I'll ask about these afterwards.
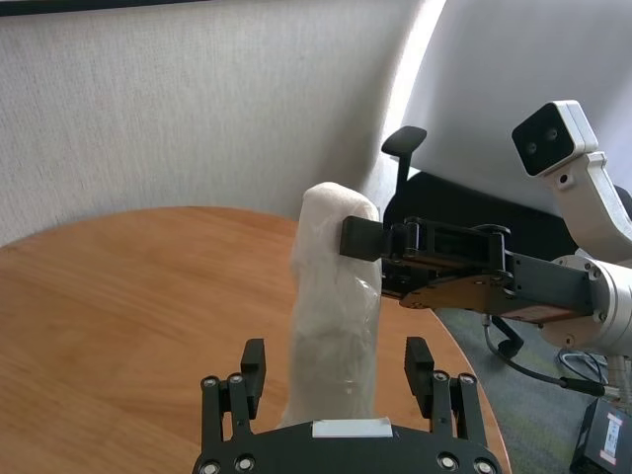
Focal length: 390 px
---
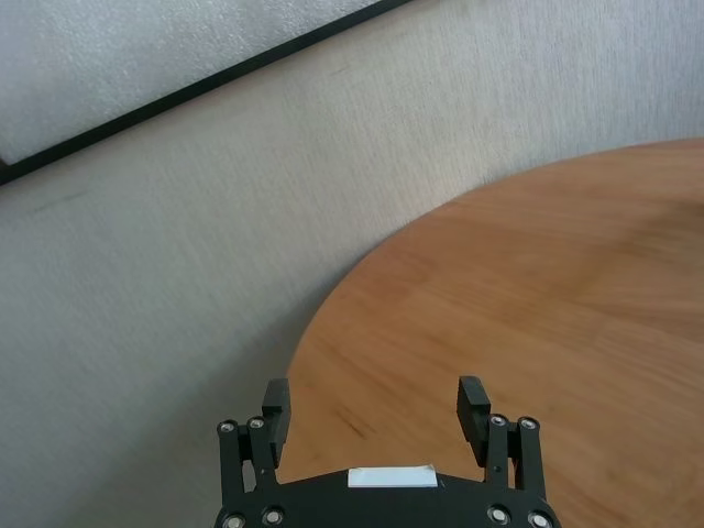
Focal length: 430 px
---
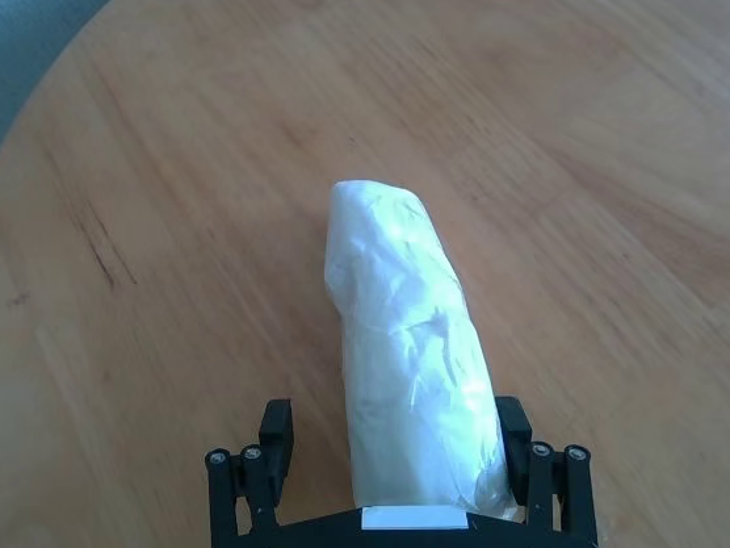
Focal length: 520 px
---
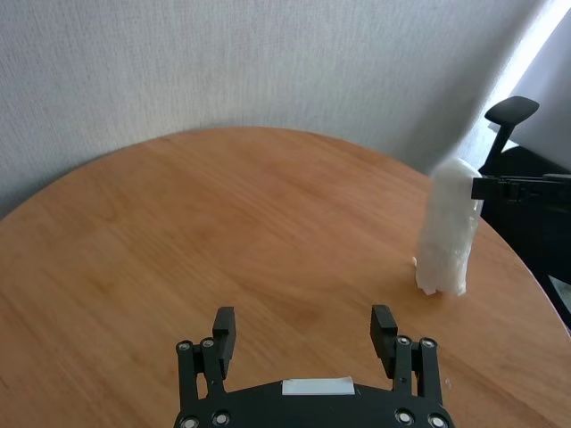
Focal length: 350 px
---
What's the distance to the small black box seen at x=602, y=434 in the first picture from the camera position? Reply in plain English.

The small black box seen at x=602, y=434 in the first picture sits about 110.8 centimetres away.

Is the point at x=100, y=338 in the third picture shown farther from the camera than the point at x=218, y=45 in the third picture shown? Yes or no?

no

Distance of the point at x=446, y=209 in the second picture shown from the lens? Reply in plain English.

Somewhere near 55.6 centimetres.

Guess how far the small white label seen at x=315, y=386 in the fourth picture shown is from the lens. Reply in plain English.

It's about 11.3 centimetres away.

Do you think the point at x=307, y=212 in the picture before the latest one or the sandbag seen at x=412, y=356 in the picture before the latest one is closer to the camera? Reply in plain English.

That would be the sandbag seen at x=412, y=356 in the picture before the latest one.

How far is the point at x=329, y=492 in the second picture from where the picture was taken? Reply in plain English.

I'd estimate 10.8 centimetres.

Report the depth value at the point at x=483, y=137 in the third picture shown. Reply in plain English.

Depth: 24.1 centimetres.

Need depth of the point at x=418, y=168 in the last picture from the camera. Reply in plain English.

It's roughly 117.1 centimetres from the lens.

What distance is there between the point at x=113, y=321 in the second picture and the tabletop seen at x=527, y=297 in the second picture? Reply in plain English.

I'd say 42.8 centimetres.

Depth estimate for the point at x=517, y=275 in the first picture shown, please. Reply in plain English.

That's 20.1 centimetres.

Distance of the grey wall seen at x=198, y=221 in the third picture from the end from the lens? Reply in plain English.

46.8 centimetres.

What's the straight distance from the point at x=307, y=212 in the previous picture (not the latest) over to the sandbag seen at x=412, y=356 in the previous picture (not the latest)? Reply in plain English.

Somewhere around 10.1 centimetres.

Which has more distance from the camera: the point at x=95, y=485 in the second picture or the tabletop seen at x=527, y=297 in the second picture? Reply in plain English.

The point at x=95, y=485 in the second picture is further away.

